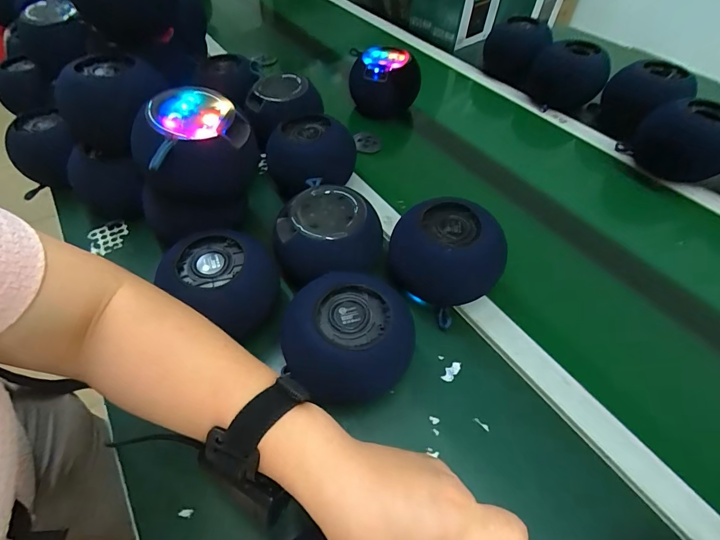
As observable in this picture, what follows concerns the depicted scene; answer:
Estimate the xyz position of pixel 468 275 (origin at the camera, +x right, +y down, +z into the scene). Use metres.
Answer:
(0.122, 0.007, 0.436)

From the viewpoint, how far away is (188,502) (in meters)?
0.331

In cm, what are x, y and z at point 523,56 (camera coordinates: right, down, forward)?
(33.0, -43.3, 77.9)

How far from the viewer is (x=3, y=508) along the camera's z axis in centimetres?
18.5

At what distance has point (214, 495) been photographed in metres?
0.336

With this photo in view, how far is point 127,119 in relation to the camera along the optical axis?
0.472 meters

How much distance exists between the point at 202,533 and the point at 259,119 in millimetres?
574

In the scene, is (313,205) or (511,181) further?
(511,181)

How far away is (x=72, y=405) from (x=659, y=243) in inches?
39.53

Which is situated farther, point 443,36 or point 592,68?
point 443,36

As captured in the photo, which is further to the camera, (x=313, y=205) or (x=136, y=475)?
(x=313, y=205)

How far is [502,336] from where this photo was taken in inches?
17.77

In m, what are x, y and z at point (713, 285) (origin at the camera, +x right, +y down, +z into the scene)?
(0.633, 0.028, 0.713)

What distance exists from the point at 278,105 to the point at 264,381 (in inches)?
20.47

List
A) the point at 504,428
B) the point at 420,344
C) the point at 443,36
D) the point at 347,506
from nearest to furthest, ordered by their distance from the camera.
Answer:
the point at 347,506, the point at 504,428, the point at 420,344, the point at 443,36

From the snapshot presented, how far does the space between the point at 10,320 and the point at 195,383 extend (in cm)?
10.4

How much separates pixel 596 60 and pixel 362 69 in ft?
1.423

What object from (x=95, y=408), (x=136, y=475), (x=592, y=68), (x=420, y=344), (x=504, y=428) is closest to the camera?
(x=136, y=475)

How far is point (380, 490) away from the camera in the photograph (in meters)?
0.199

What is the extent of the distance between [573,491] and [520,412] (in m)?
0.076

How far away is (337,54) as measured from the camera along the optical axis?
0.965 m

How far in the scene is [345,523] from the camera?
196mm

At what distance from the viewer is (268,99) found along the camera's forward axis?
616 millimetres
